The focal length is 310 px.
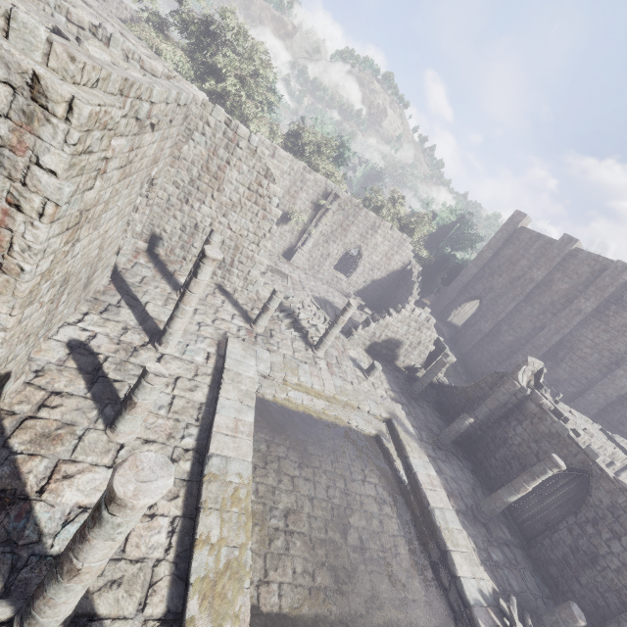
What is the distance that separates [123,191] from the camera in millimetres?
8859

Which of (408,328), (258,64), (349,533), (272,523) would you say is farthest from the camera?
(258,64)

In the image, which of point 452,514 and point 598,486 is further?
point 598,486

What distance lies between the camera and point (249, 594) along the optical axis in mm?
6195

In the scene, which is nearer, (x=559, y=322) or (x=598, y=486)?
(x=598, y=486)

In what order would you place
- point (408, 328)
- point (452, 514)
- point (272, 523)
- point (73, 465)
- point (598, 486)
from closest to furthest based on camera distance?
point (73, 465), point (272, 523), point (452, 514), point (598, 486), point (408, 328)

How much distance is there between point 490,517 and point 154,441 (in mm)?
13992

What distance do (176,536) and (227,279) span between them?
11.8 metres

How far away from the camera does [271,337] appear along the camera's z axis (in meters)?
15.0

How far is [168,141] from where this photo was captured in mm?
11305

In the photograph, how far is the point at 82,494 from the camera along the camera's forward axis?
6.21 metres

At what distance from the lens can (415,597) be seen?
8945 mm

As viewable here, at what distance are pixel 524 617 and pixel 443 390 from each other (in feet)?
36.9

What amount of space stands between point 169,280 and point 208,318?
2631 millimetres

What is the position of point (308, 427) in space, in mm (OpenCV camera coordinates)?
(-204, 4326, 11883)

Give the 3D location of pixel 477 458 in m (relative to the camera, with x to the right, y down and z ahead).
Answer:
(8.63, 7.60, 16.48)

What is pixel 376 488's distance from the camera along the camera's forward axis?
11.4 meters

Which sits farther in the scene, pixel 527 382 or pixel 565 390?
pixel 565 390

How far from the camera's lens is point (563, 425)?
13906mm

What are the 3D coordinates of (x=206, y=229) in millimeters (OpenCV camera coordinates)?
(-5071, -3960, 14820)

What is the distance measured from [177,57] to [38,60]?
70.1 feet

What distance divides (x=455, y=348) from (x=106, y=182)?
29256mm

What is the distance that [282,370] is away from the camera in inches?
502
